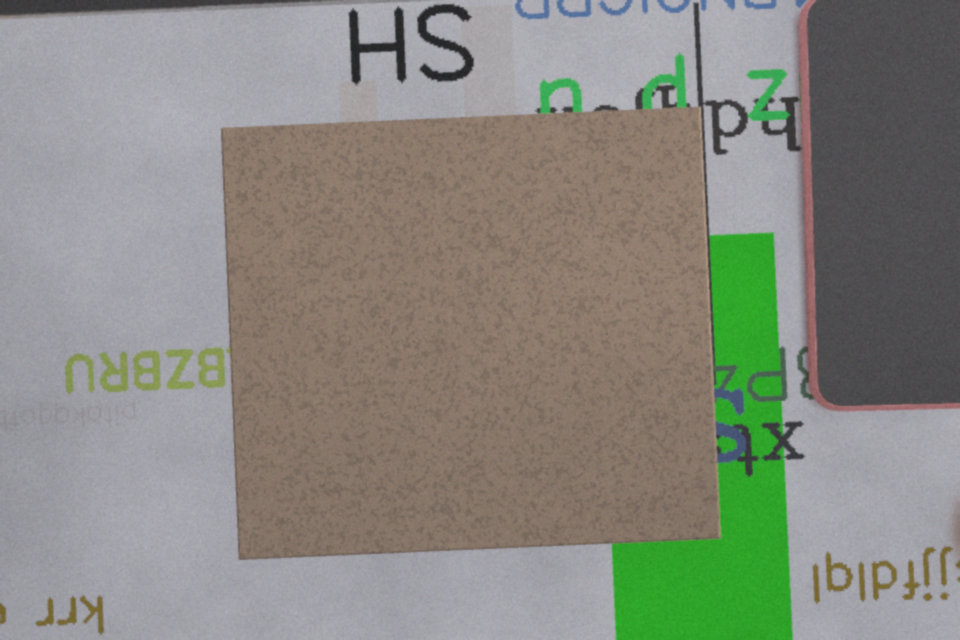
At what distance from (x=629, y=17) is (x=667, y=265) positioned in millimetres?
107

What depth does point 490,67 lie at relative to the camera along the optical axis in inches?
28.56

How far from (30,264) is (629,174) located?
0.225 meters

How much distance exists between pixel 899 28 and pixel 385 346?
0.224 metres

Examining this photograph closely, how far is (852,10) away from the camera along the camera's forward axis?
71.8 cm

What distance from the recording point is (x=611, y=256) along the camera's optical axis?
673 mm

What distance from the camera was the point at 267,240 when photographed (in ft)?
2.209

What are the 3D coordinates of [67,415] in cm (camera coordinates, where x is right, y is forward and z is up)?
(-15.2, 72.3, -3.5)

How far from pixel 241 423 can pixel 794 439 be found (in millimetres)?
204

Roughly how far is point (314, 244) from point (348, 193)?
21 millimetres

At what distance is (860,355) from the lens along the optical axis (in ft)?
2.345

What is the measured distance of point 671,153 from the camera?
674mm

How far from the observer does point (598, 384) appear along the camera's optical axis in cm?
67.2

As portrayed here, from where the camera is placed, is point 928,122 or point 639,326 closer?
point 639,326

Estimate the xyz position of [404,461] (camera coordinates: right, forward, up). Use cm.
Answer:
(-2.6, 67.2, -4.9)

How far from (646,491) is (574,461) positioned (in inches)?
1.05

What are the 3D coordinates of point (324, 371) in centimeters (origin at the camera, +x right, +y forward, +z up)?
(-5.3, 67.2, -1.8)

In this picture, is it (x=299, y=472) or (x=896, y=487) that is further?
(x=896, y=487)

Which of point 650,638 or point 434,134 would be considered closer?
point 434,134

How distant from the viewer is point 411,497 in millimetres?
672

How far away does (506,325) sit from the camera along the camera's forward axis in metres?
0.673
